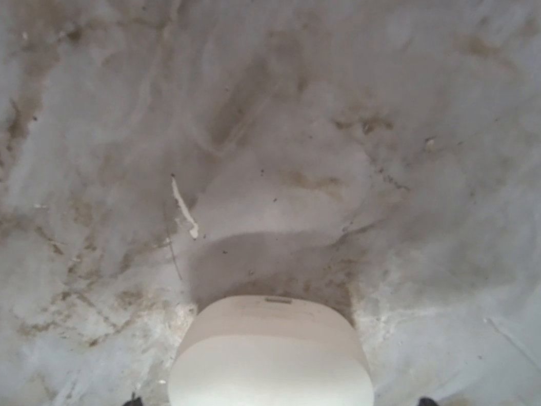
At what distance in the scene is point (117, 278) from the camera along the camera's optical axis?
115 mm

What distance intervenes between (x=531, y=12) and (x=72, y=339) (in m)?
0.167

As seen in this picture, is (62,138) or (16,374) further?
(16,374)

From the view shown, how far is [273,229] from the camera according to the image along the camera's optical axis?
0.352ft

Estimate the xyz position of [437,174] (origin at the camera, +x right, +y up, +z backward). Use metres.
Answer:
(0.049, 0.007, -0.100)

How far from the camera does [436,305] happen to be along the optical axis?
0.112m

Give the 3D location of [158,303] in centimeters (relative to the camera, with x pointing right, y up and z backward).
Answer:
(-3.8, -3.2, -11.7)

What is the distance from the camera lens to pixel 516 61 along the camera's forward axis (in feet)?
0.297

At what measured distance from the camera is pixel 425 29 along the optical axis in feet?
0.294

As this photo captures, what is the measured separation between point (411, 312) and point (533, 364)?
0.050m

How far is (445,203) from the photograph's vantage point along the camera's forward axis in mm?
102

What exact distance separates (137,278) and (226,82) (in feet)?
0.216

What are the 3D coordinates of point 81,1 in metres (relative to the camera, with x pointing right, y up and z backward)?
(-0.048, 0.047, -0.091)

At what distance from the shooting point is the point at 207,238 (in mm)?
109

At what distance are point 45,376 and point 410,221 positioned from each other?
0.462 ft

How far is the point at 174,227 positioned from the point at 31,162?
0.045 m

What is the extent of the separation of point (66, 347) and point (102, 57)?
3.72 inches

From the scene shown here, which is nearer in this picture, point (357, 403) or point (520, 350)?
point (357, 403)

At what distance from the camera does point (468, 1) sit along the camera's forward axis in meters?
0.087

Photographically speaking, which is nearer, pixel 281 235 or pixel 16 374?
pixel 281 235

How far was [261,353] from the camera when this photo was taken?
0.091 meters
